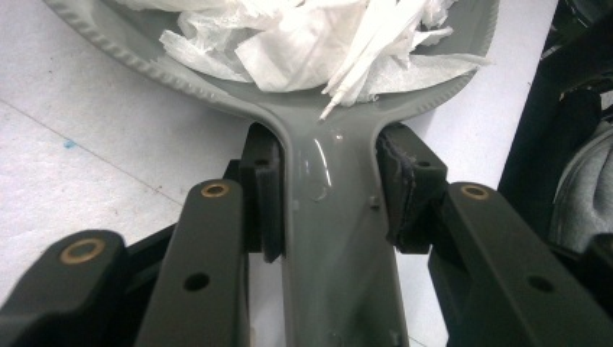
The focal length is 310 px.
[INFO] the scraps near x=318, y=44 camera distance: 103 mm
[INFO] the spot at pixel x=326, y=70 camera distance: 106 mm
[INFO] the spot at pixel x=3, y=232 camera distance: 88 mm
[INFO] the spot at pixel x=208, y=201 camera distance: 72 mm
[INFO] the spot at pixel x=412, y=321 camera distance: 126 mm
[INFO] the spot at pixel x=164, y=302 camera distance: 47 mm
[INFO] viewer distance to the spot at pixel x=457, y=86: 109 mm
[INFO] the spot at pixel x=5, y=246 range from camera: 87 mm
